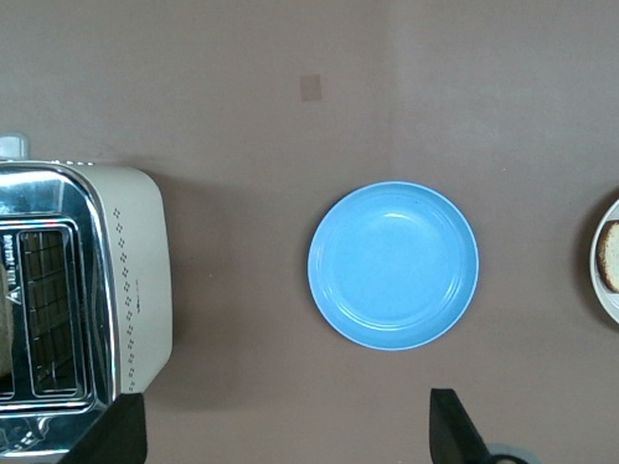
Next, the distance between the spot at pixel (307, 236) and the spot at pixel (295, 96).
A: 4.1 inches
B: 6.5 inches
C: 10.2 inches
D: 2.6 inches

B

Pick the nearer of the spot at pixel (307, 236) and the spot at pixel (34, 302).
A: the spot at pixel (307, 236)
B: the spot at pixel (34, 302)

B

Depth estimate for the spot at pixel (334, 453), please.
A: 13.6 inches
B: 23.8 inches
C: 72.6 inches
D: 41.6 inches

B

the spot at pixel (10, 293) further than 30 inches from cam
A: Yes
B: No

B

What's the depth to the spot at pixel (65, 386)?
A: 76.4 inches
B: 35.3 inches
C: 7.5 inches
D: 16.3 inches

D

Distance of the spot at pixel (295, 96) from the lens?
A: 42.3 inches
B: 159.0 inches
C: 21.8 inches
D: 82.0 inches

C

Next, the distance between the spot at pixel (473, 410) and the spot at pixel (10, 293).
A: 20.5 inches
B: 7.2 inches
C: 12.2 inches

A

What's the distance from my viewpoint to the spot at pixel (473, 410)?
A: 23.5 inches
B: 44.1 inches

A

